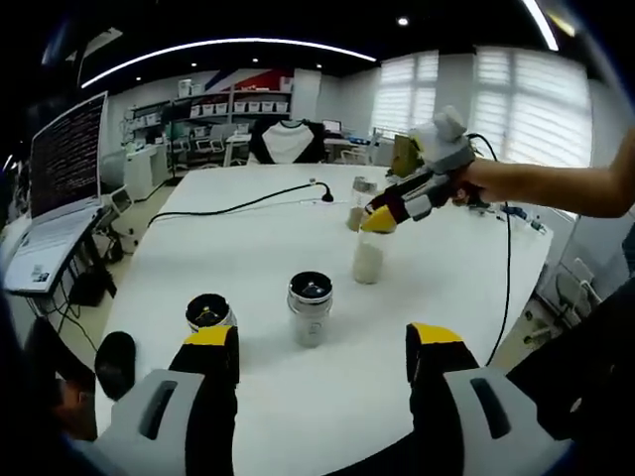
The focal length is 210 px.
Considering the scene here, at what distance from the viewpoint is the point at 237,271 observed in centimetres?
33.4

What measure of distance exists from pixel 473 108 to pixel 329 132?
2258 mm

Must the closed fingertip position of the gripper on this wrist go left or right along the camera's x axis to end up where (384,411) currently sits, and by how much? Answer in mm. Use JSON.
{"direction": "right", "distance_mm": 67}

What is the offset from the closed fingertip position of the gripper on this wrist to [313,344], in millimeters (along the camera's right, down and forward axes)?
(-12, 81, 107)

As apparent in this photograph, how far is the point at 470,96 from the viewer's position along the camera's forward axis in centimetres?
174.1

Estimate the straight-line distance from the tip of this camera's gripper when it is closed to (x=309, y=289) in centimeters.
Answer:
7.5

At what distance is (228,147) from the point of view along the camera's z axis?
2761 millimetres

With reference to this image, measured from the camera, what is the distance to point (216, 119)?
372.8 centimetres

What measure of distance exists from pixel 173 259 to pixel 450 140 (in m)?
0.49

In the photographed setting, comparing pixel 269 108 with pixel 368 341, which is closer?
pixel 368 341

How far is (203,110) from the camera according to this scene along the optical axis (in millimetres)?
3470

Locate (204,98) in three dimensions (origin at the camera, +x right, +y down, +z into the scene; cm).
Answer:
(-274.6, -316.3, 342.6)

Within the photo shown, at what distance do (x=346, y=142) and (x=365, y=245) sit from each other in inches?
121.57

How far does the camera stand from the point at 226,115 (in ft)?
12.29

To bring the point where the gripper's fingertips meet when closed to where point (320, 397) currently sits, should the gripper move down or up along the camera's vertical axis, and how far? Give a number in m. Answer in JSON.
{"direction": "down", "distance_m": 0.120}

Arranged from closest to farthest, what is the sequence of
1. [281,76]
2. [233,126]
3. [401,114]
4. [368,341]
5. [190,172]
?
[368,341] → [190,172] → [401,114] → [233,126] → [281,76]

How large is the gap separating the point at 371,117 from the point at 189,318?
4567mm

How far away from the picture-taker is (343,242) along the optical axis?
0.45 m

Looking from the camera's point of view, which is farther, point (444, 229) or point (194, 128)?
point (194, 128)

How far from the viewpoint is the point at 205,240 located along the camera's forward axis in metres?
0.40

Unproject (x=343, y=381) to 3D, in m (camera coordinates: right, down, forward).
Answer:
(0.021, 0.162, 0.193)

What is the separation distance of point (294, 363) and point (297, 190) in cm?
59.8

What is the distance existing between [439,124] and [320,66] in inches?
213.89

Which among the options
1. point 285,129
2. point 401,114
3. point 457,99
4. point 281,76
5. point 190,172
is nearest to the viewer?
point 190,172

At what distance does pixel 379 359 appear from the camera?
0.22 meters

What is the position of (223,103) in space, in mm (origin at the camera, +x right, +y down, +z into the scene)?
(-2255, -2971, 3578)

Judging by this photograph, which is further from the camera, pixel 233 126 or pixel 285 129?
pixel 233 126
